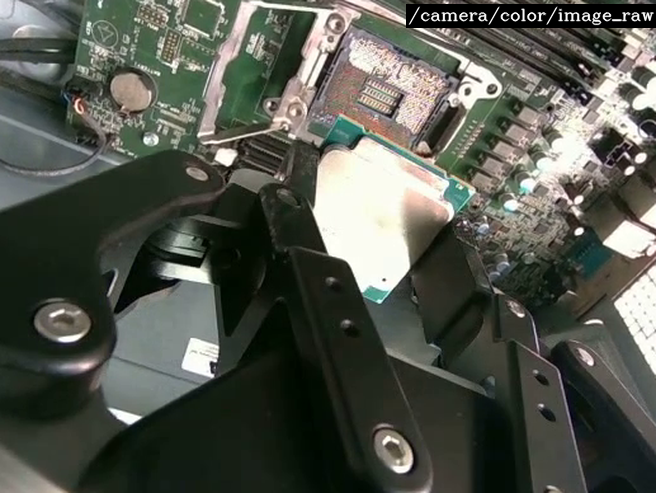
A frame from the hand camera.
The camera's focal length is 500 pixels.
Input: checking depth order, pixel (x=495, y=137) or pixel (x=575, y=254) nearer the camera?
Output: Measured from the camera, the closer of pixel (x=495, y=137) and pixel (x=575, y=254) is pixel (x=495, y=137).
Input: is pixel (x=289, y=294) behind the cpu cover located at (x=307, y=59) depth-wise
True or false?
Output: false
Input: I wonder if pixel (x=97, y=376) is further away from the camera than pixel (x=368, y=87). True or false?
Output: false
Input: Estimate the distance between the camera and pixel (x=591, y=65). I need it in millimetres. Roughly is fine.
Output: The distance between the lens and pixel (x=591, y=65) is 226 millimeters.
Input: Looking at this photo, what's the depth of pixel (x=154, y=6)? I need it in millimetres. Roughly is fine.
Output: Looking through the camera, pixel (x=154, y=6) is about 229 millimeters away.
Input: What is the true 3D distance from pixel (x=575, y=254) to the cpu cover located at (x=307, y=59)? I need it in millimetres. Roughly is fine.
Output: The 3D distance between pixel (x=575, y=254) and the cpu cover located at (x=307, y=59) comes to 196 millimeters.
